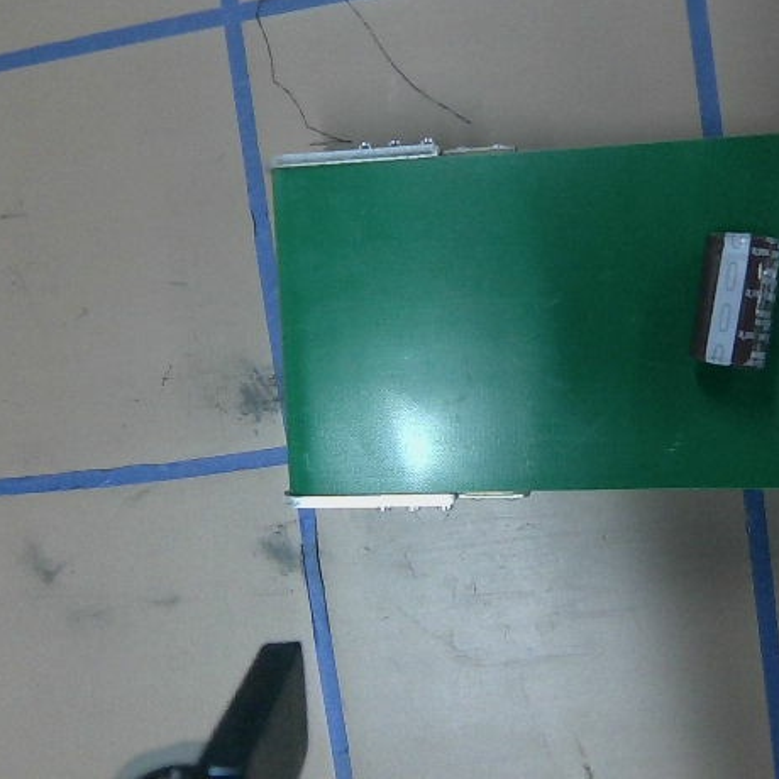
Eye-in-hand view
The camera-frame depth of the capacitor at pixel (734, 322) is 31.3cm.
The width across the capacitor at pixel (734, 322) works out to 2.9cm.
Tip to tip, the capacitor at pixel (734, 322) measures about 5.3cm.
